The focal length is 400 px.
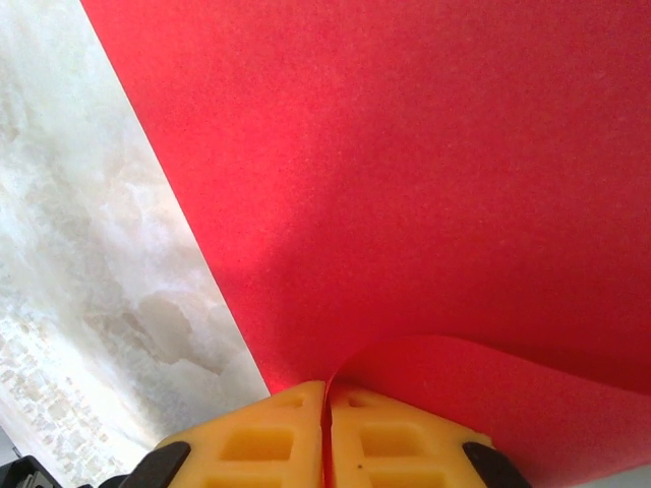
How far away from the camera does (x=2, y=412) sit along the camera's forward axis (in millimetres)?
427

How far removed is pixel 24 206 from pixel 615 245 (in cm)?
17.0

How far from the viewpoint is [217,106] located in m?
0.07

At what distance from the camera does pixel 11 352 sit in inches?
10.37

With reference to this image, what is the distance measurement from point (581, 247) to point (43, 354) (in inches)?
10.34

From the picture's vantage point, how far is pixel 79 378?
0.20 metres

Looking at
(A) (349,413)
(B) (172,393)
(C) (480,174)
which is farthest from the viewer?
(B) (172,393)

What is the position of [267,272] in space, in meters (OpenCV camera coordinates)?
(-0.012, 0.005, 0.082)

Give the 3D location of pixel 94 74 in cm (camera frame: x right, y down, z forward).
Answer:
(-5.1, -3.8, 8.7)

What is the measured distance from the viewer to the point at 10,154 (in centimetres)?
12.7

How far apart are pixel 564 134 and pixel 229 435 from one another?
0.07 metres

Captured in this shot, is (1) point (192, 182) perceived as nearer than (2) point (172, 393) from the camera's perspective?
Yes

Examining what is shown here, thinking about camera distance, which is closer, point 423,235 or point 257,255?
point 423,235

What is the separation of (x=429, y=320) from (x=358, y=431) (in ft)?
0.07

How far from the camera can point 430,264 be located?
0.202 ft

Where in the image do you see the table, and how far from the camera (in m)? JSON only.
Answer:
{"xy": [93, 255], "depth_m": 0.128}

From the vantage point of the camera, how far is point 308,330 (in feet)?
0.27

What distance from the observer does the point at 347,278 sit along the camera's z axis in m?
0.07
